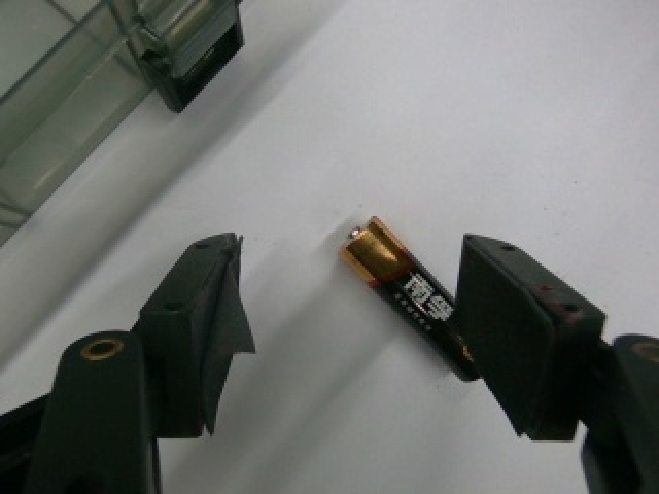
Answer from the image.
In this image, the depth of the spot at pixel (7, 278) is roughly 10.5 centimetres.
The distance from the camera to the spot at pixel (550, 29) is 14.2 centimetres.
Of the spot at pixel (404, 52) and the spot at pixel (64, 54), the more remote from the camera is the spot at pixel (404, 52).
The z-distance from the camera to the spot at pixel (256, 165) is 12.0 centimetres.
